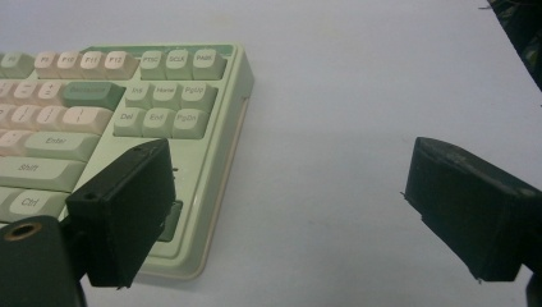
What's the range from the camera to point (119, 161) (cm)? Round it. Its depth is about 8 cm.
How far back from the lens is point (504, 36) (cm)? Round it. 22 cm.
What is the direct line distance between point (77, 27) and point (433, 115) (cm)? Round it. Close to 36 cm.
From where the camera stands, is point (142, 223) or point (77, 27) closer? Point (142, 223), it seems.
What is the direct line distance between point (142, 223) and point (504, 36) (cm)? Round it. roughly 28 cm
